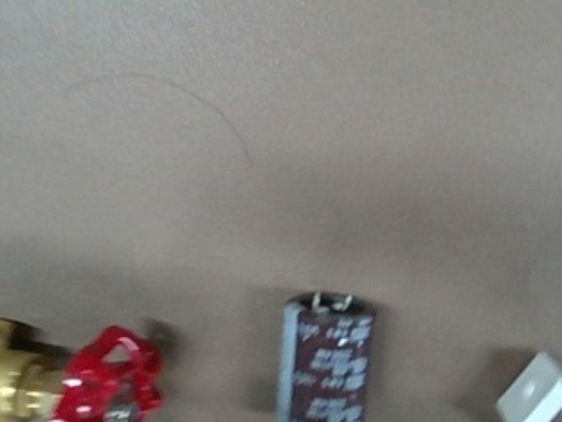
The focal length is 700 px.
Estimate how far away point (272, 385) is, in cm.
24.9
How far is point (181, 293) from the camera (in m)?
0.242
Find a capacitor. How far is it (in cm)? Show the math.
Pixel: (326, 374)
Edge pixels: (279, 369), (367, 377)
Apparent span = √((367 - 279)² + (377 - 369)²) = 88 px
Real span ≈ 2.8 cm
Distance from the camera = focal length × real span / apparent span = 700 × 2.8 / 88 = 22.3 cm
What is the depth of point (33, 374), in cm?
22.4
